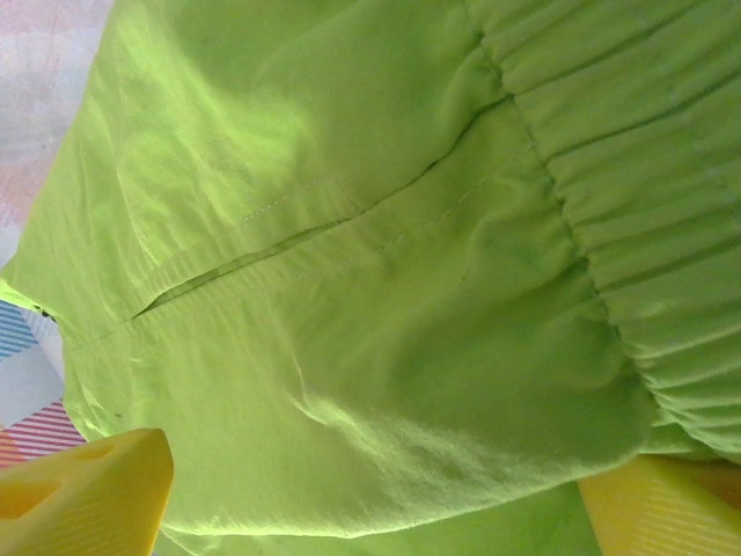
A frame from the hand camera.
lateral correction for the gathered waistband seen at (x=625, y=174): right
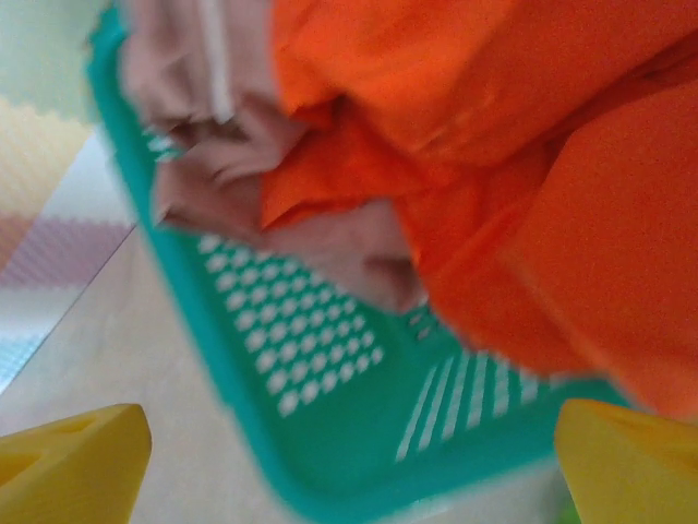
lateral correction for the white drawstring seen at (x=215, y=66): left
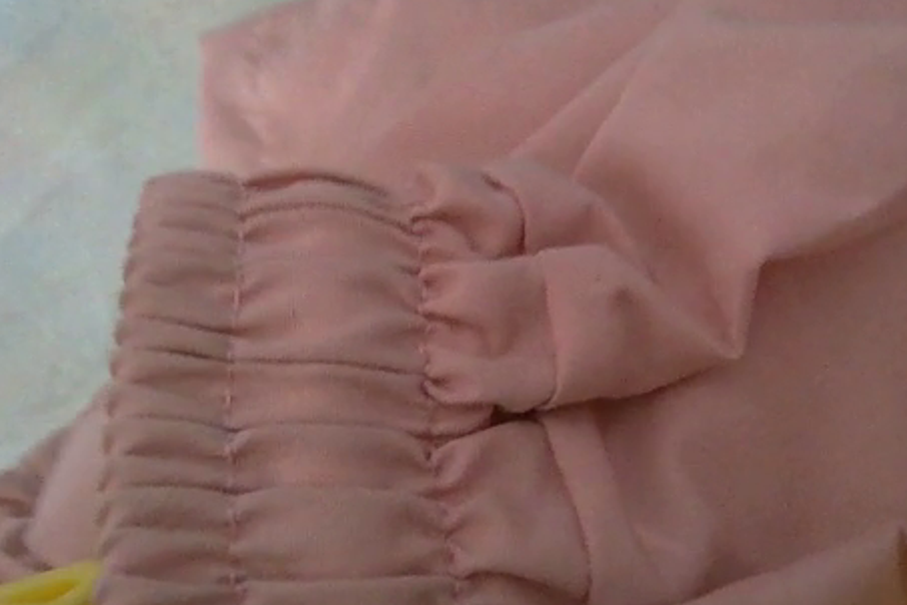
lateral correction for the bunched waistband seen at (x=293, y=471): left
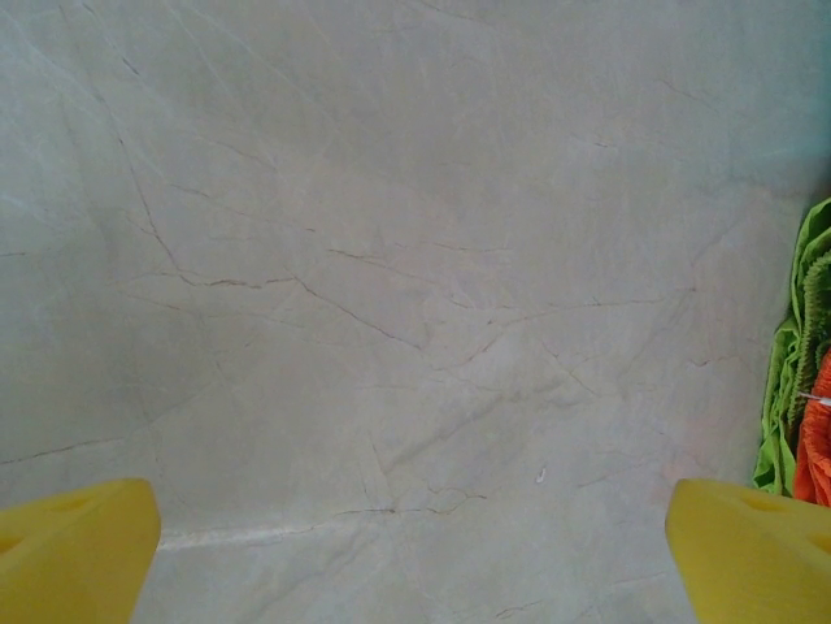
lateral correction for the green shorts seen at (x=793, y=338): right
